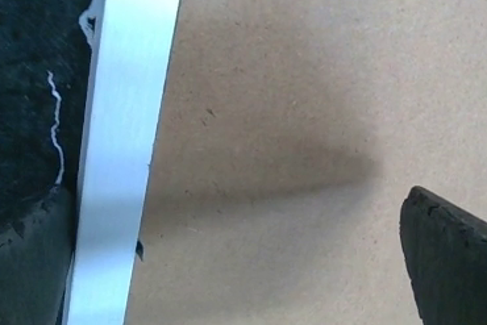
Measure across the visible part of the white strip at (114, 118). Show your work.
Actual size: about 1.6 cm
Edge pixels: (88, 114), (156, 126)
Apparent size = sqrt((156 - 88)^2 + (126 - 114)^2) = 69 px
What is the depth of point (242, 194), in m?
0.158
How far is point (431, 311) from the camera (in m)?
0.124
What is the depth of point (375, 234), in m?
0.180
